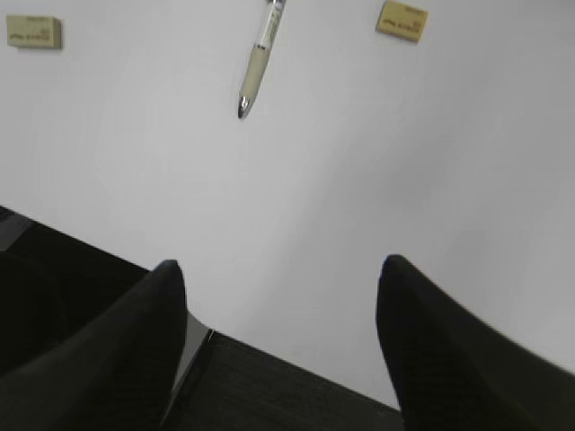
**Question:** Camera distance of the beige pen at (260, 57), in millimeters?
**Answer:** Approximately 315 mm.

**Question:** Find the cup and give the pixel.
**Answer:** The camera can't see the cup from here.

